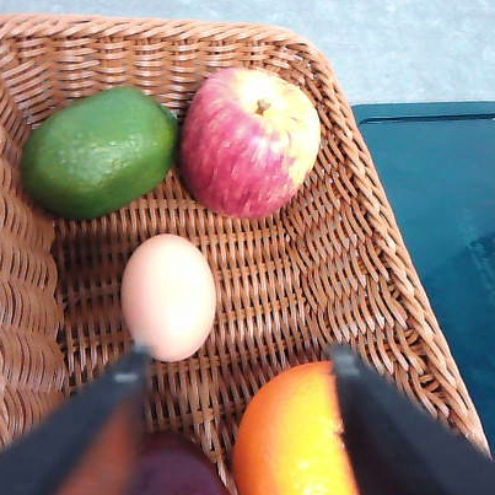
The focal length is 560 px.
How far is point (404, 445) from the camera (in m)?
0.09
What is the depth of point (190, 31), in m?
0.30
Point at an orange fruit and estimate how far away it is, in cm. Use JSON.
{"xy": [291, 461], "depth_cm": 21.1}
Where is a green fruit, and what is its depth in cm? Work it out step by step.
Pixel: (102, 152)
Endpoints: (28, 193), (171, 113)
Apparent size = √((171 − 28)² + (193 − 113)²) = 164 px
Physical size ≈ 7.9 cm
Distance from the camera = focal length × physical size ÷ apparent size = 560 × 7.9 ÷ 164 = 27.0 cm
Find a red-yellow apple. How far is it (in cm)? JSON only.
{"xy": [249, 134], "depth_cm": 26.0}
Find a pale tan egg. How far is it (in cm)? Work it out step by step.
Pixel: (168, 289)
Endpoints: (168, 235), (168, 361)
Apparent size = 361 − 235 = 126 px
Physical size ≈ 5.8 cm
Distance from the camera = focal length × physical size ÷ apparent size = 560 × 5.8 ÷ 126 = 25.8 cm
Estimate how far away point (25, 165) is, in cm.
25.5
